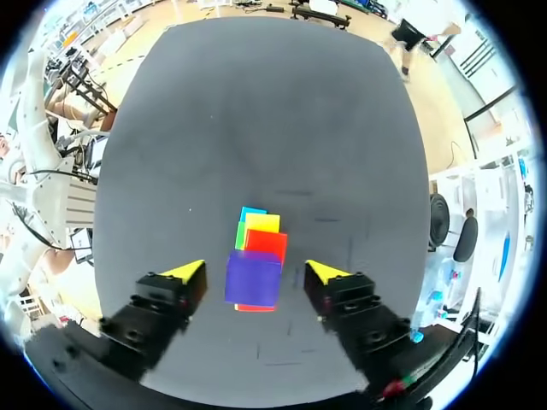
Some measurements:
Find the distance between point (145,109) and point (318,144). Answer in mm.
About 323 mm.
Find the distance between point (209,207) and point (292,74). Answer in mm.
About 279 mm.
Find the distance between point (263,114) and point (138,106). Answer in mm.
About 256 mm.
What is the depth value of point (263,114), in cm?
Close to 26.4 cm.
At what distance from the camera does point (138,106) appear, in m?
About 0.266 m from the camera.
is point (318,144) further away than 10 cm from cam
yes
